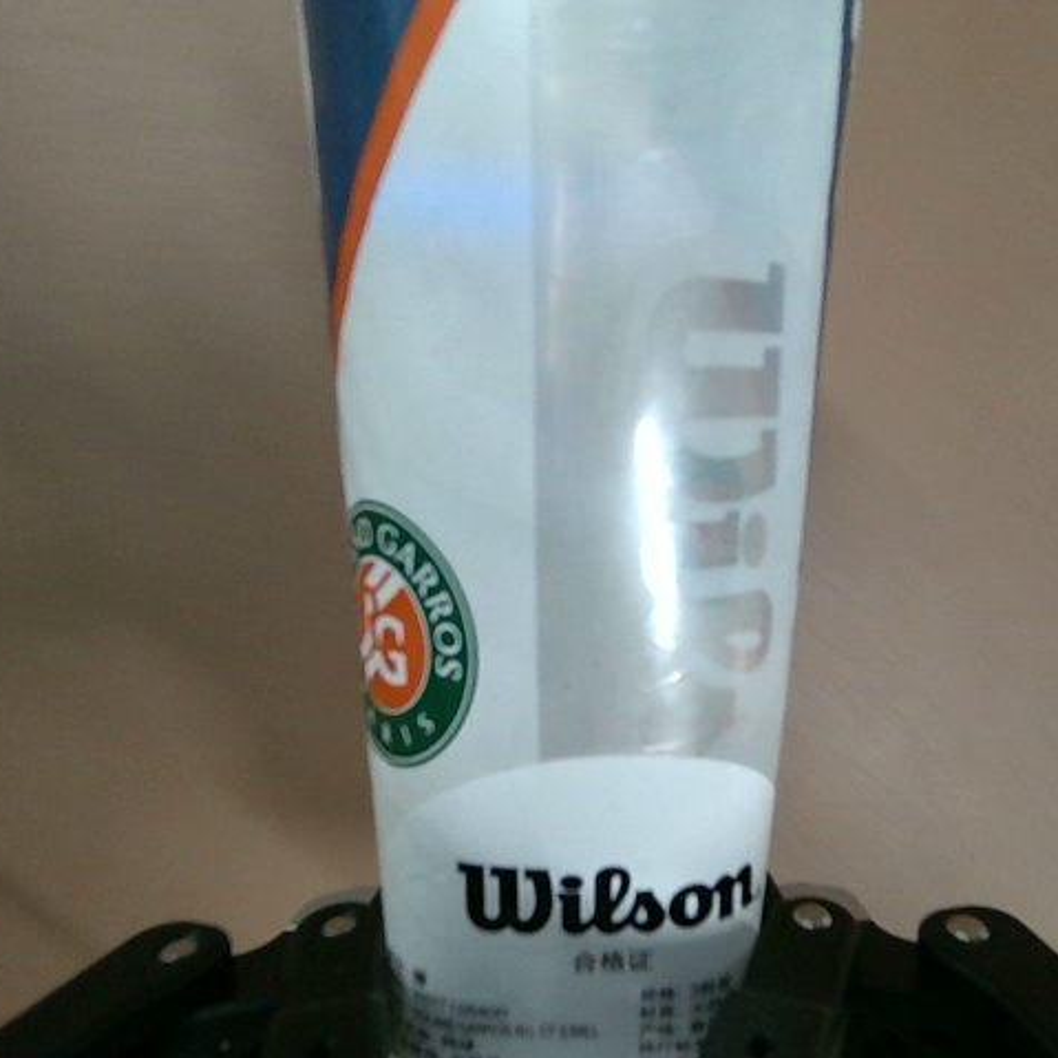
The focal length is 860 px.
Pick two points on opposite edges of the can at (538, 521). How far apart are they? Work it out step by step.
True size ≈ 5.7 cm
Opposite edges: (345, 503), (800, 547)
Size in the image = √((800 - 345)² + (547 - 503)²) = 457 px
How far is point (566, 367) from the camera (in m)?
0.092
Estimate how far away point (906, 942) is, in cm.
11.0
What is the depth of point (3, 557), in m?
0.224
